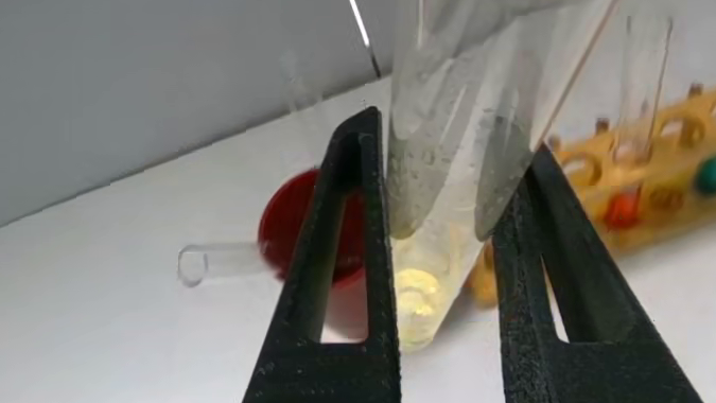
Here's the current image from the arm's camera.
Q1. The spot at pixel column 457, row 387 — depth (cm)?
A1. 41.3 centimetres

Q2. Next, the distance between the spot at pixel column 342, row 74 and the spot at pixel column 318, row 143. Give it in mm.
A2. 61 millimetres

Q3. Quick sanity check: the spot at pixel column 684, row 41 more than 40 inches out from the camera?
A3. no

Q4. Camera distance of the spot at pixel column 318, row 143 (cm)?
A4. 54.1 centimetres

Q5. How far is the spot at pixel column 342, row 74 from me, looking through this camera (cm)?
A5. 55.3 centimetres

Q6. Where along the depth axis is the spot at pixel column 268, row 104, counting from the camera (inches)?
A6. 22.0 inches

